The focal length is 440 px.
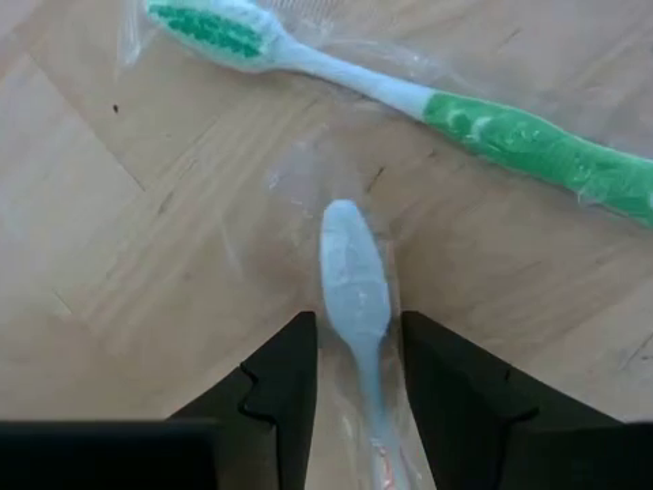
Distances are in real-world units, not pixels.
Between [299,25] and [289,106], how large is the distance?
0.02 meters

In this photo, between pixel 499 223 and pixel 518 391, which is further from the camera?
pixel 499 223

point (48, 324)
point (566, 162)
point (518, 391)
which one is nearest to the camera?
point (518, 391)

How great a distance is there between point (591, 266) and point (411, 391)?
0.05 meters

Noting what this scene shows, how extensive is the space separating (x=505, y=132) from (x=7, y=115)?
0.12 metres

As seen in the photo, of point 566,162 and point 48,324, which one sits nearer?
point 566,162

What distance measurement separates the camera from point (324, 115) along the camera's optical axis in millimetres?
97

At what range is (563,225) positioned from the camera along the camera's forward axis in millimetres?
95

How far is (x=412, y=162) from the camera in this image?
0.317 feet

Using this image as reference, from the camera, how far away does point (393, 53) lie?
0.305 ft

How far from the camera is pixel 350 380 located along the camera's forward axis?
0.10m

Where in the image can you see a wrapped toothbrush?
[353, 294]

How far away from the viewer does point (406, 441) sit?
10.3cm

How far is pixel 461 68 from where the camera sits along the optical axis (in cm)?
9.2

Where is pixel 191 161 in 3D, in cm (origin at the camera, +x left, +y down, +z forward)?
(3.2, -1.9, 10.2)

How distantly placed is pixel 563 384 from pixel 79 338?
12.0 cm

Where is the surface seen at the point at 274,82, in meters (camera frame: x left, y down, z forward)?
(0.012, -0.036, 0.097)

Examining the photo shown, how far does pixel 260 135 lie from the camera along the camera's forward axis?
0.325 ft
